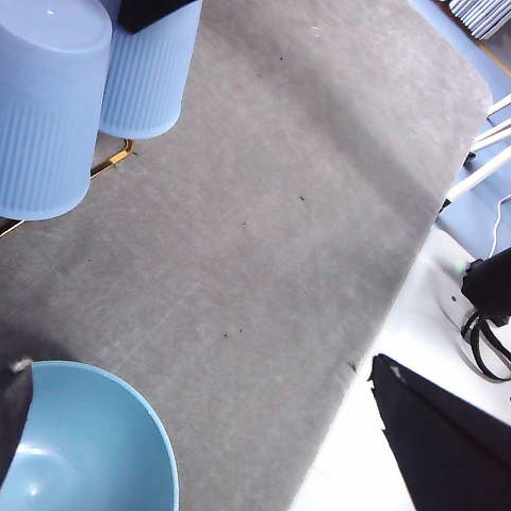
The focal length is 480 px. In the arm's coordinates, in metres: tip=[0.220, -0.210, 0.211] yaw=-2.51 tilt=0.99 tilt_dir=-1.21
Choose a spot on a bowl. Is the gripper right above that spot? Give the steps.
Bowl: at (84, 446)
Going straight down, the gripper lands at: (82, 477)
Gap right in the image: about -0.002 m
Gap up in the image: about 0.014 m
Image right, in the arm's axes = (cos(yaw), sin(yaw)) = (cos(-2.51), sin(-2.51)) = (-0.807, -0.590)
Image up, in the arm's axes = (-sin(yaw), cos(yaw)) = (0.590, -0.807)
Move = gap right * image right + gap up * image up = -0.002 * (-0.807, -0.590) + 0.014 * (0.590, -0.807) = (0.010, -0.010) m
New position = tip + move = (0.220, -0.210) + (0.010, -0.010) = (0.230, -0.220) m
Length of the move = sqrt(0.010^2 + (-0.010)^2) = 0.014 m
Lined up (within 0.02 m)? 0.014 < 0.02, so yes
